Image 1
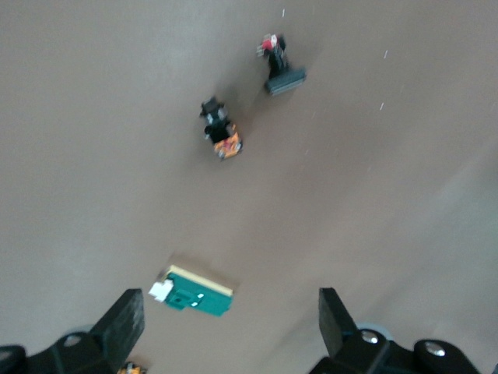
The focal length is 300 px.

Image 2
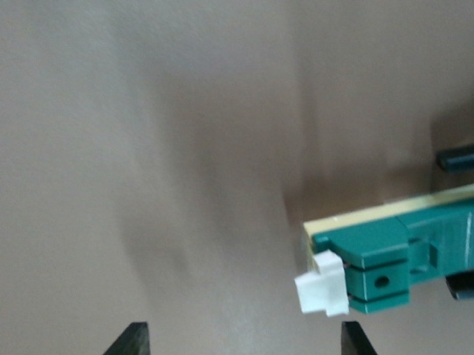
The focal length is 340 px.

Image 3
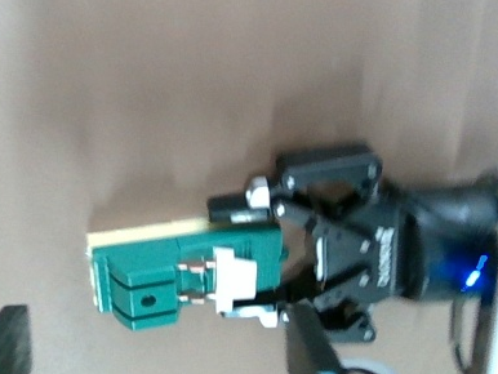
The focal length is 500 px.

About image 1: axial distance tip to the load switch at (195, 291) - 0.31 m.
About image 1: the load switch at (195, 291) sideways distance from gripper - Left 0.08 m.
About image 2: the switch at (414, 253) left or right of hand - Right.
